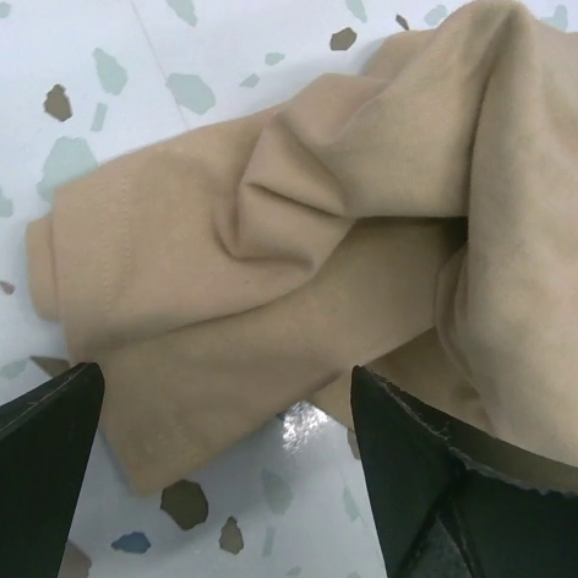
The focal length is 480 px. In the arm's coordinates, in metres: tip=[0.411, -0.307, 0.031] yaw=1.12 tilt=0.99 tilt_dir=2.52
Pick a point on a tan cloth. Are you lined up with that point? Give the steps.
Tan cloth: at (241, 260)
Going straight down, the gripper lands at: (221, 376)
Offset right in the picture ≈ 0.004 m
Offset up in the picture ≈ 0.037 m
Picture right, in the arm's axes = (cos(yaw), sin(yaw)) = (cos(1.12), sin(1.12)) = (0.436, 0.900)
Picture up, in the arm's axes = (-sin(yaw), cos(yaw)) = (-0.900, 0.436)
Move = offset right * picture right + offset up * picture up = 0.004 * (0.436, 0.900) + 0.037 * (-0.900, 0.436) = (-0.032, 0.020) m
Target = tip + move = (0.411, -0.307) + (-0.032, 0.020) = (0.379, -0.287) m
Distance to move = sqrt((-0.032)^2 + 0.020^2) = 0.038 m
Lined up (within 0.02 m)? 0.038 >= 0.02, so no
